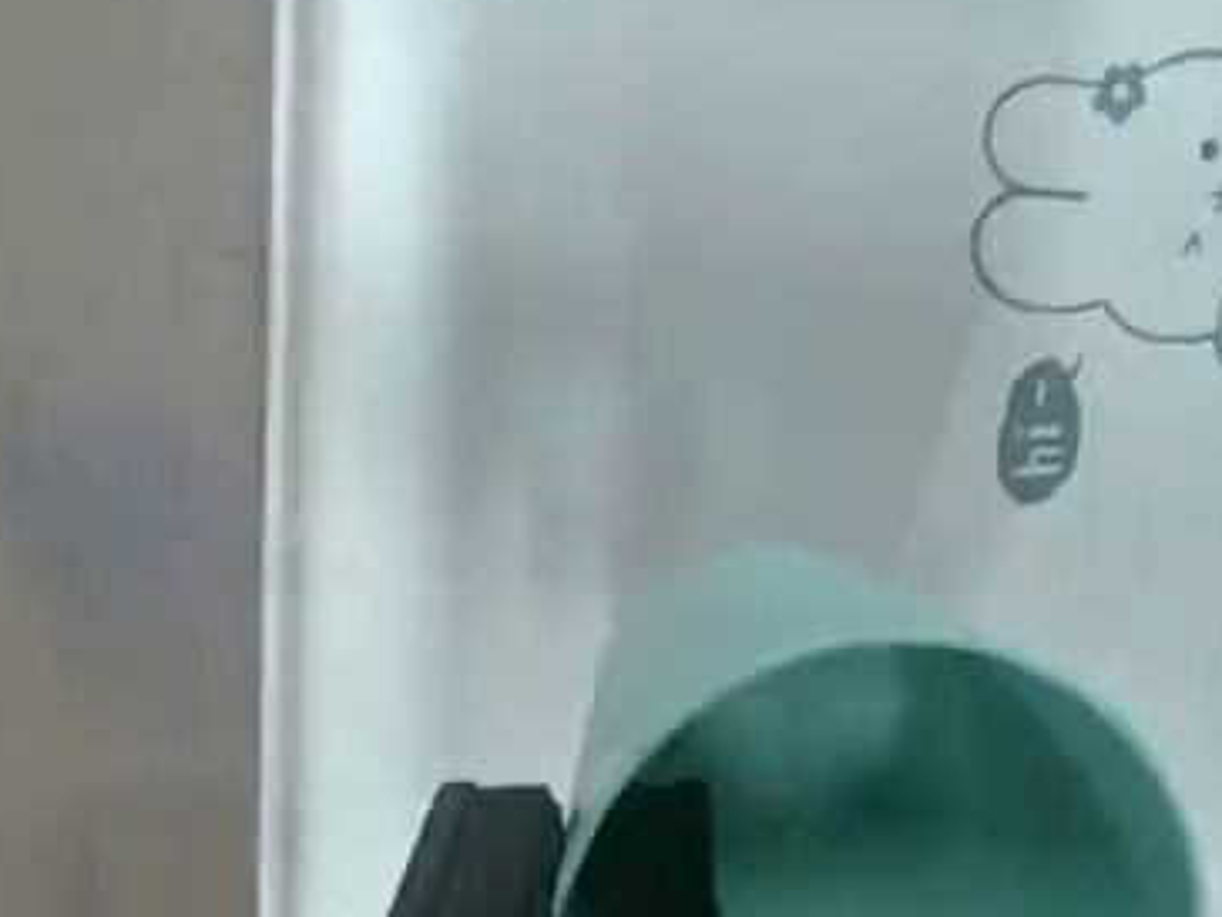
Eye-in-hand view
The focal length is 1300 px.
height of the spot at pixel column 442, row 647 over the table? About 0.0 cm.
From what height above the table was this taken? About 23.2 cm.
